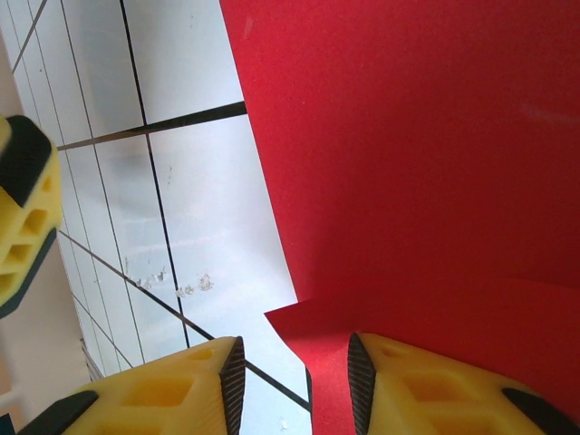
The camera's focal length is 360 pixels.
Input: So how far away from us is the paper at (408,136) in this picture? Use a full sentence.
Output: The paper at (408,136) lies at roughly 7.2 centimeters from the camera.
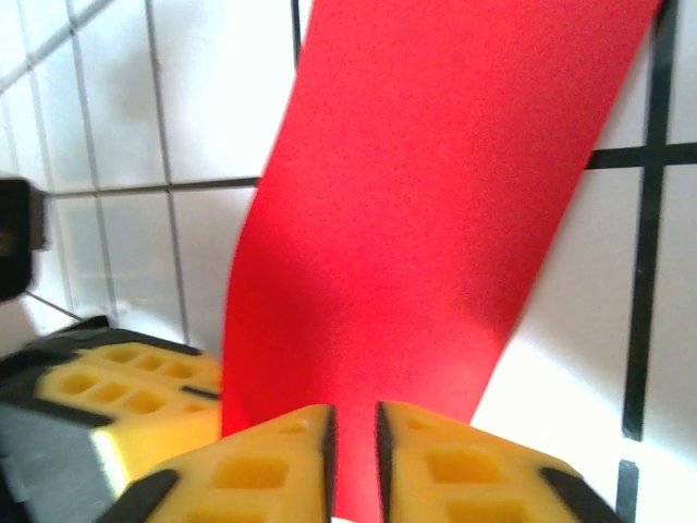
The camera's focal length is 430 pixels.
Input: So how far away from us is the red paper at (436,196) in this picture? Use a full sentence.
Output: The red paper at (436,196) lies at roughly 11.5 centimeters from the camera.
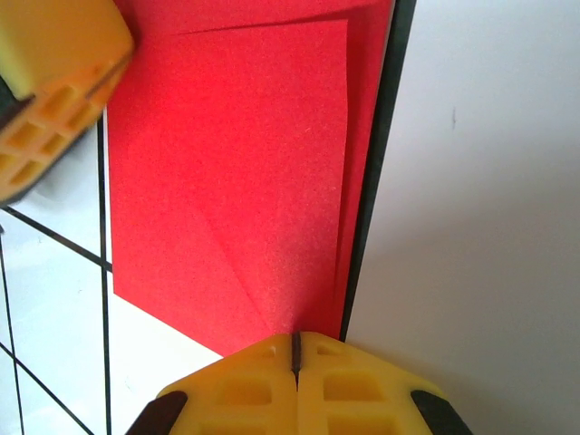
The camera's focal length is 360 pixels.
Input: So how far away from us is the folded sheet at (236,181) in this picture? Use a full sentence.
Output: The folded sheet at (236,181) lies at roughly 9.5 centimeters from the camera.
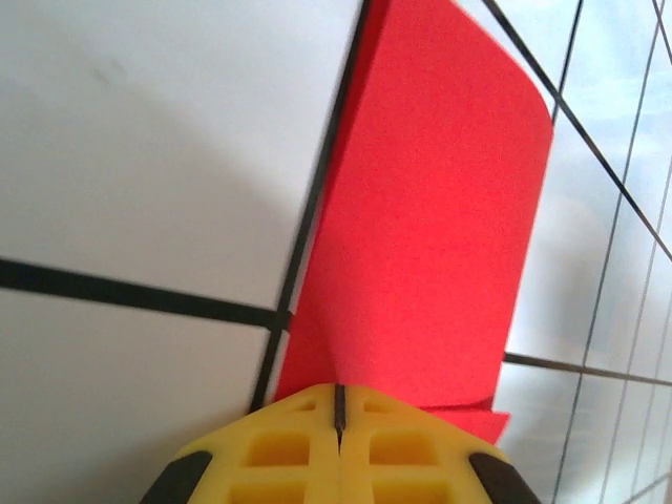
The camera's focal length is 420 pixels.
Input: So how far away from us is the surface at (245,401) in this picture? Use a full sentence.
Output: The surface at (245,401) lies at roughly 8.1 centimeters from the camera.
